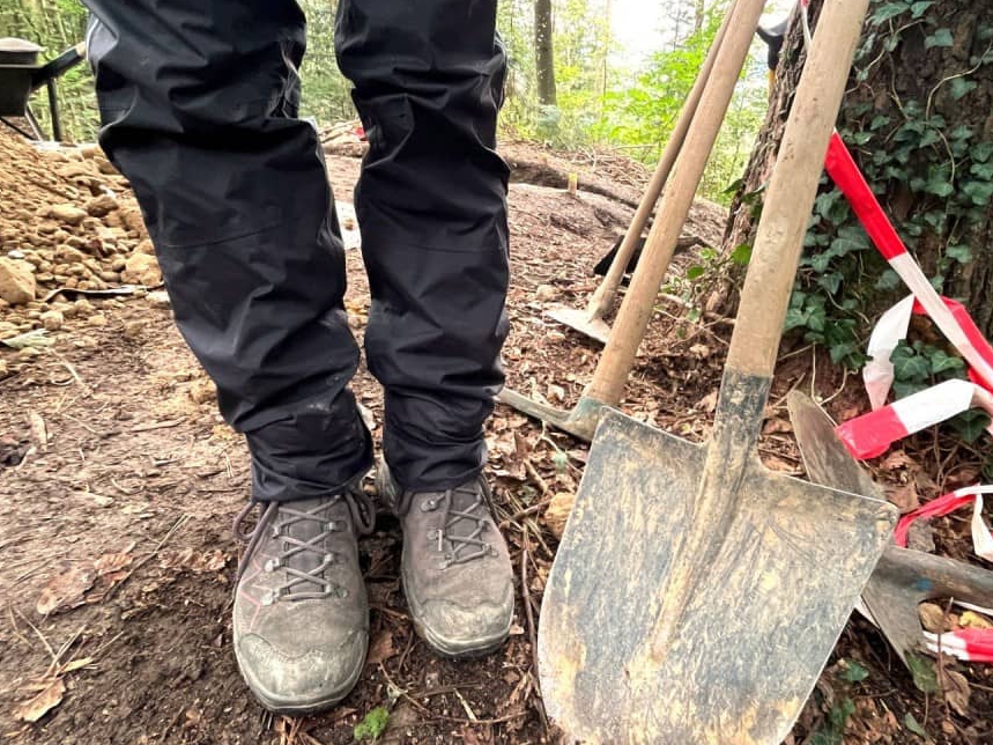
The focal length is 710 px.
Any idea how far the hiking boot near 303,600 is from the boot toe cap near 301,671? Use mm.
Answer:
about 58 millimeters
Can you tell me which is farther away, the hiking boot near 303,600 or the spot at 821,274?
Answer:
the spot at 821,274
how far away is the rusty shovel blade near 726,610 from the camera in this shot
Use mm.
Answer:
about 595 millimeters
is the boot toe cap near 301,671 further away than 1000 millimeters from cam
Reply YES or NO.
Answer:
NO
